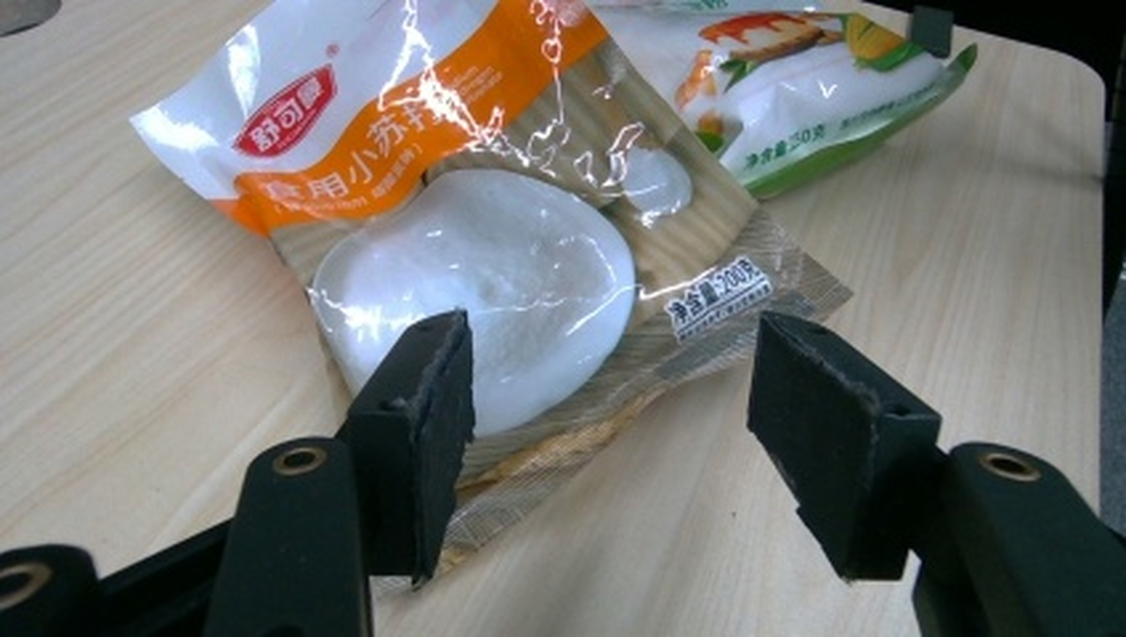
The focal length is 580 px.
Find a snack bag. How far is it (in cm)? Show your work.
Location: (439, 141)
Endpoints: (319, 317), (652, 89)
Size in pixels = √((652 − 319)² + (317 − 89)²) = 404 px
True size ≈ 12.4 cm
Depth = focal length × true size / size in pixels = 580 × 12.4 / 404 = 17.8 cm
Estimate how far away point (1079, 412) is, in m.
0.18
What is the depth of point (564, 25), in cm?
18.7
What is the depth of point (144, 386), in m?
0.18
